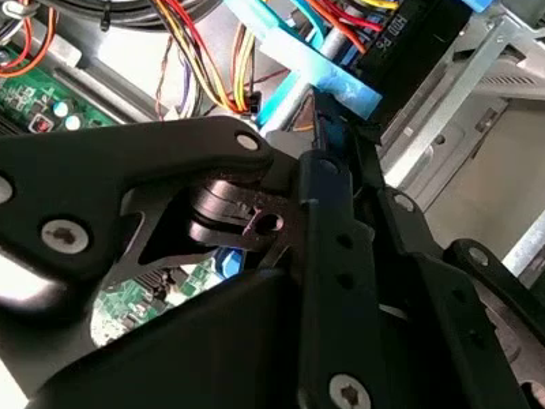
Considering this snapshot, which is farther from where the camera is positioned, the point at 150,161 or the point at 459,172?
the point at 459,172

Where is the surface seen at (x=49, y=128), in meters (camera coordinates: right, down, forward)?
(-0.123, -0.042, 0.301)

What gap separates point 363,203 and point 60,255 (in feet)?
0.244

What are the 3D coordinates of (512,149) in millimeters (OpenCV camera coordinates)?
(113, -26, 247)

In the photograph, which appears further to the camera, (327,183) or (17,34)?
(17,34)

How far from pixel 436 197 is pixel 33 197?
0.903 ft

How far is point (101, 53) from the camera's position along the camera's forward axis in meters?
0.312

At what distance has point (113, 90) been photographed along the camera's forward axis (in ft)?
1.034

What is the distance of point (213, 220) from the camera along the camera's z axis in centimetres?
11.4

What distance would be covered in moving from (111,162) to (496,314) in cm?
7.9

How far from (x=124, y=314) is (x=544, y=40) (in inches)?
10.60

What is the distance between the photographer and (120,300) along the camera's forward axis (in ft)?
1.082

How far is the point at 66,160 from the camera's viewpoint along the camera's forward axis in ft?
0.275

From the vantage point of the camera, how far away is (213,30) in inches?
11.81

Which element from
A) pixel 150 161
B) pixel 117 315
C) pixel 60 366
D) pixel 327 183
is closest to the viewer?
pixel 60 366

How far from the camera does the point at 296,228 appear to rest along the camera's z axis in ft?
0.327

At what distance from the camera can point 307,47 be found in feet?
0.487

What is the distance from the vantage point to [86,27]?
0.309 meters

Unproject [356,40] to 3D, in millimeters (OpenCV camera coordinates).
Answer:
(24, -46, 149)

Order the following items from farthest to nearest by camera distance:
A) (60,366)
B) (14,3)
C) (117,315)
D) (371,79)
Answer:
(117,315) → (14,3) → (371,79) → (60,366)

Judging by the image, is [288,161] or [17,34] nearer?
[288,161]

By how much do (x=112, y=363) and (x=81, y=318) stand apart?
0.012m

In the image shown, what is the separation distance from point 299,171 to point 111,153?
43mm
